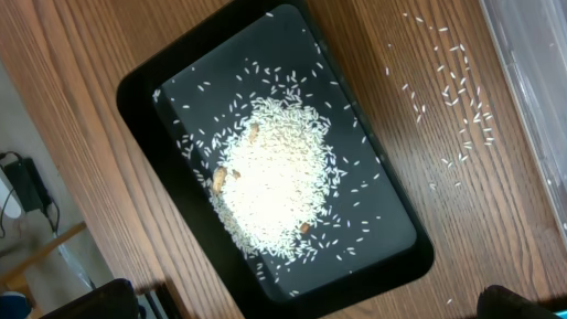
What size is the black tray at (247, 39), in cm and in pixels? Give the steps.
Real span ≈ 28.9 cm
Edge pixels: (196, 27), (344, 306)
Span in pixels = sqrt((344 - 196)^2 + (306 - 27)^2) = 316 px
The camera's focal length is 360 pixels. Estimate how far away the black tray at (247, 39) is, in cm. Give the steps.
Distance = focal length * real span / span in pixels = 360 * 28.9 / 316 = 32.9 cm
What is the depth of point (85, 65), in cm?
35.5
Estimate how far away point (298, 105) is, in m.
0.324
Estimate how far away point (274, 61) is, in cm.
31.9
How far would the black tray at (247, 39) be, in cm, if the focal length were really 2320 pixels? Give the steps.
Distance = focal length * real span / span in pixels = 2320 * 28.9 / 316 = 212.2 cm
